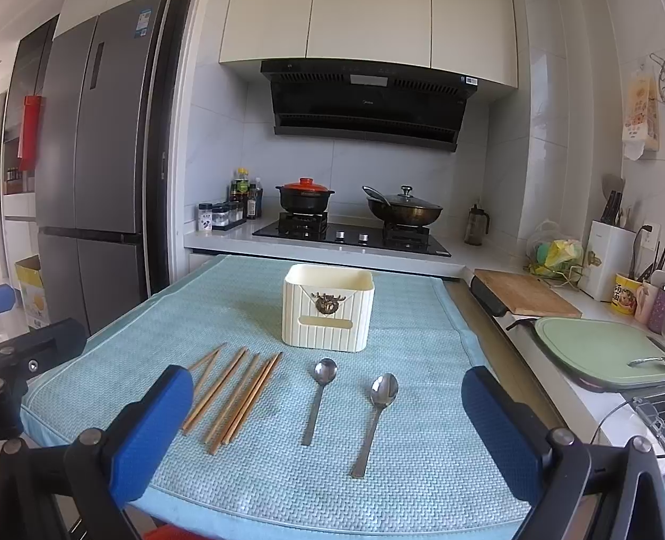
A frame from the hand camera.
[INFO] the spot at pixel 453,495 z-depth: 289 millimeters
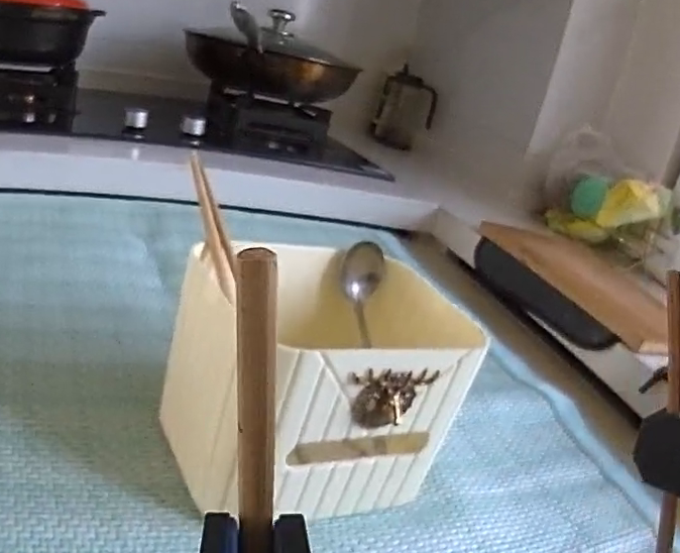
[INFO] the spot at pixel 66,269 z-depth: 555 millimeters
